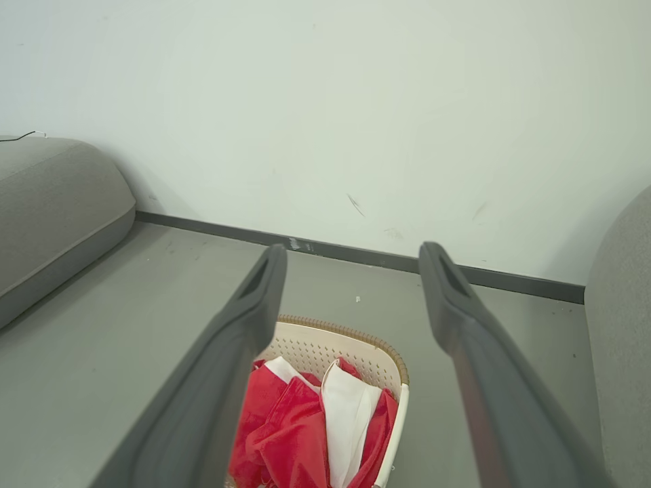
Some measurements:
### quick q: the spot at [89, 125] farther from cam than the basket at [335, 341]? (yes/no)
Yes

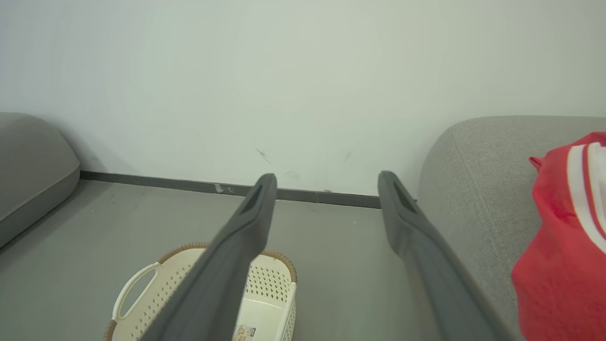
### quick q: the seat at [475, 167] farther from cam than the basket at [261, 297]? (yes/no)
No

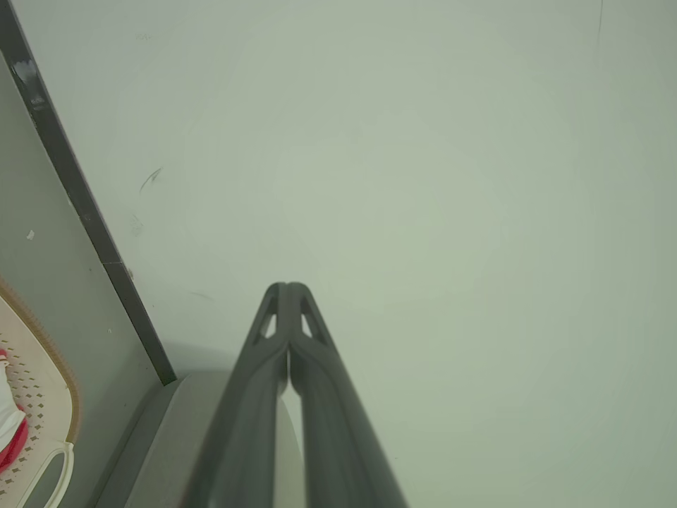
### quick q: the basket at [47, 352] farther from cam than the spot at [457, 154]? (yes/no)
No

